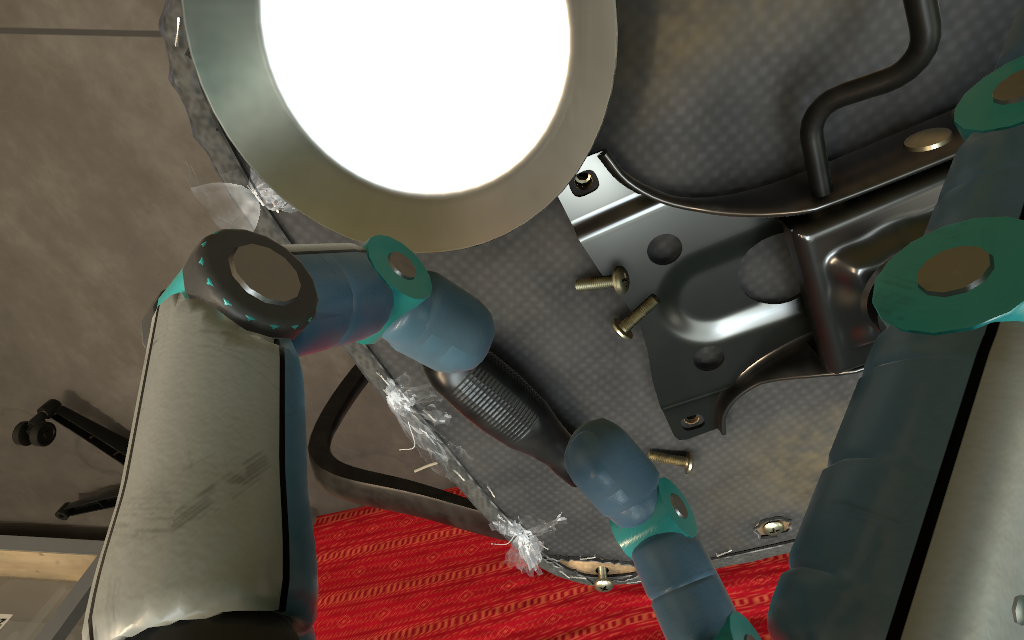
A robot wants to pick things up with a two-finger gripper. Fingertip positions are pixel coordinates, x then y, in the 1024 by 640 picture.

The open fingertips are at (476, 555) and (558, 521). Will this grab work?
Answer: No

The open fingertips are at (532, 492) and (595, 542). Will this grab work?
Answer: No

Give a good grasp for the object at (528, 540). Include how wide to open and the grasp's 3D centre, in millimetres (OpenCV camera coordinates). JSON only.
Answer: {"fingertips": [[480, 505], [560, 565]], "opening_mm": 79, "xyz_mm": [7, 143, 372]}

